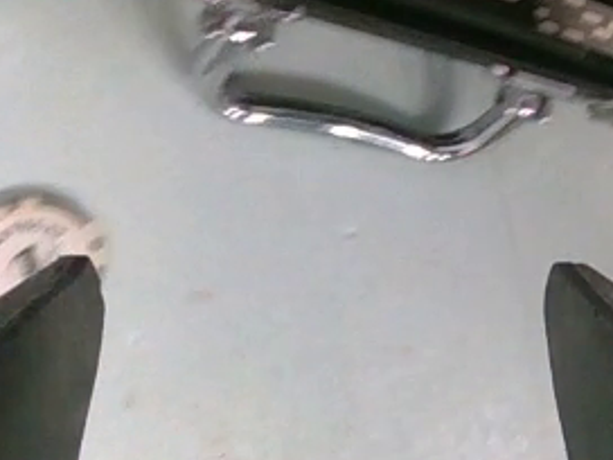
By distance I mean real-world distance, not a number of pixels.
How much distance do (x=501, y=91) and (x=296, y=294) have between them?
9.4 cm

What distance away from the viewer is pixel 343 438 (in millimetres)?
344

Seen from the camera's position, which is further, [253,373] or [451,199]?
[451,199]

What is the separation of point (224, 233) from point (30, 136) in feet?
0.22

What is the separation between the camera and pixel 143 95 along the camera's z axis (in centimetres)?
28.1

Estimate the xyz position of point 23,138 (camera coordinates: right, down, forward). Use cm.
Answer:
(-7.8, -2.5, 26.8)

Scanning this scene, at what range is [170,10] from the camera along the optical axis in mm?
279

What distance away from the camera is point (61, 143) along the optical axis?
0.27m

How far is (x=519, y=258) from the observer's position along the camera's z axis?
365 millimetres

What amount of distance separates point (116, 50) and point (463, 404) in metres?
0.19

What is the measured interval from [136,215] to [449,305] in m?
0.12

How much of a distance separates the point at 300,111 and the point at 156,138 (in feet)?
0.15

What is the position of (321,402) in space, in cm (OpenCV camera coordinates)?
(0.5, 5.9, 33.6)

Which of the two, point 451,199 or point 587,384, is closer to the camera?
point 587,384

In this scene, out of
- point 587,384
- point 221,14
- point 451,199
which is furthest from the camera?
point 451,199

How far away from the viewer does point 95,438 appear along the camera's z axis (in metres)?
0.30

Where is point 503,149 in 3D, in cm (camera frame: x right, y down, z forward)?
(7.2, -2.9, 34.9)

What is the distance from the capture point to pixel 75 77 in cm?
27.1

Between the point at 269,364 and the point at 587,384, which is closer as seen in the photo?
the point at 587,384

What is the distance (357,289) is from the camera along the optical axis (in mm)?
333

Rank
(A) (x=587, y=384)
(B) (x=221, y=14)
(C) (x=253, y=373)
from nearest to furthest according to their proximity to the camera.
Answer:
(A) (x=587, y=384)
(B) (x=221, y=14)
(C) (x=253, y=373)

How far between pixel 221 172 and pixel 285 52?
0.04 metres

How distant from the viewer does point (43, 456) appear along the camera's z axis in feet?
0.40
